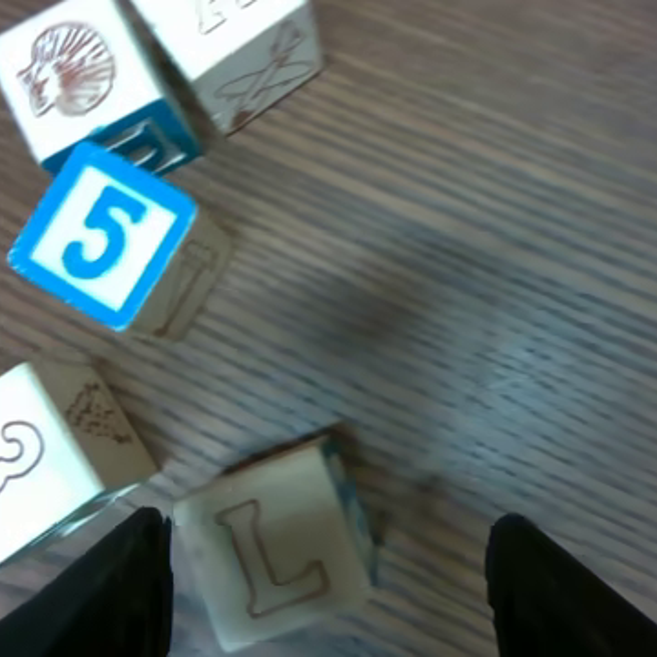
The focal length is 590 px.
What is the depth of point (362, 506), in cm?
13.8
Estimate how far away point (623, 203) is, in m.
0.143
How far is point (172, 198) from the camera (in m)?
0.117
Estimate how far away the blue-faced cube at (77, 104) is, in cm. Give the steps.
Actual size ~ 3.0 cm
Edges: (22, 133), (154, 66)
Size in pixels = sqrt((154 - 22)**2 + (133 - 66)**2) = 148 px
Distance = focal length * actual size / size in pixels = 590 * 3.0 / 148 = 12.0 cm
